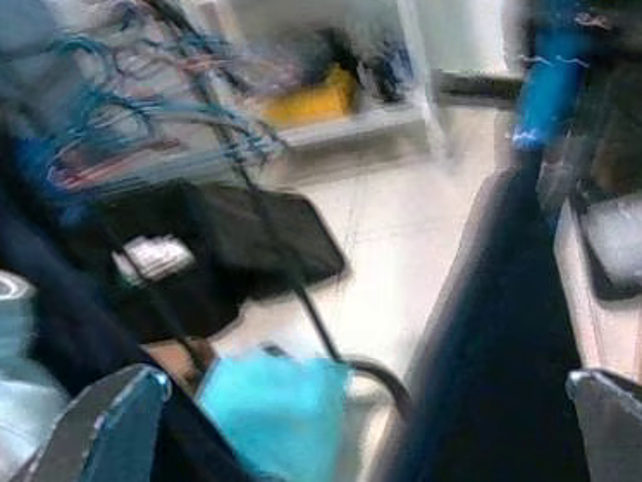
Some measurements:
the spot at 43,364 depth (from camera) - 62 centimetres.
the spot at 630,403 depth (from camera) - 9 centimetres.
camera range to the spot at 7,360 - 54 centimetres.
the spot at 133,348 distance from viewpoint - 63 centimetres.
